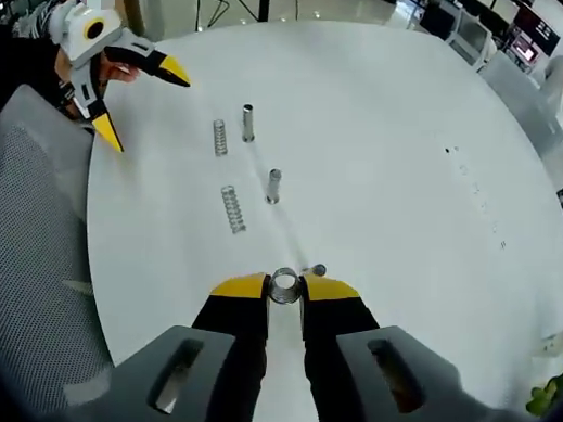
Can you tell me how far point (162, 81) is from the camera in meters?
0.346

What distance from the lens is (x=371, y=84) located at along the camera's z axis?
1.330 ft

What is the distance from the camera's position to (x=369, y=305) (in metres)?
0.231

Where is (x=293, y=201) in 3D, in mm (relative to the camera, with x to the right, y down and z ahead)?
(14, -12, 276)

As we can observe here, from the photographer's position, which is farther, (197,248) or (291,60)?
(291,60)

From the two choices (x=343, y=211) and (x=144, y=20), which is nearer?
(x=343, y=211)

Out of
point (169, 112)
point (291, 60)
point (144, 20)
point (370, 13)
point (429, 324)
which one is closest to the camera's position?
point (429, 324)

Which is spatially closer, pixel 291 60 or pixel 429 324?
pixel 429 324

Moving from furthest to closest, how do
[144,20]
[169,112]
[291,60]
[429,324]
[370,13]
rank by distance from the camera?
[370,13] → [144,20] → [291,60] → [169,112] → [429,324]

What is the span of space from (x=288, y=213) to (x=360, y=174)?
0.122m

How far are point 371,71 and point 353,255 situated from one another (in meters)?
0.420

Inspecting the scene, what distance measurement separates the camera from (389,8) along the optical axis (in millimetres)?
2437

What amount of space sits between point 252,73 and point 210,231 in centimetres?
30.9

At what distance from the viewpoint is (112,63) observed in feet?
0.647

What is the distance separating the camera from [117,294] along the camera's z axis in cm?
19.9

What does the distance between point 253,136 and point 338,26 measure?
1.673 ft

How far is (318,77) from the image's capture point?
39.0 cm

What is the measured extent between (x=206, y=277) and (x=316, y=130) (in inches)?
10.00

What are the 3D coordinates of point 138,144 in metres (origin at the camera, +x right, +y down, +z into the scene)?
(-0.213, -0.093, 0.285)

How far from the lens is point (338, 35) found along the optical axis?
0.469 meters

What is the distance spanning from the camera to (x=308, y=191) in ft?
0.933

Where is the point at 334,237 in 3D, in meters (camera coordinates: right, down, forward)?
(0.062, 0.031, 0.262)

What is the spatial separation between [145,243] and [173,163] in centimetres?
11.4
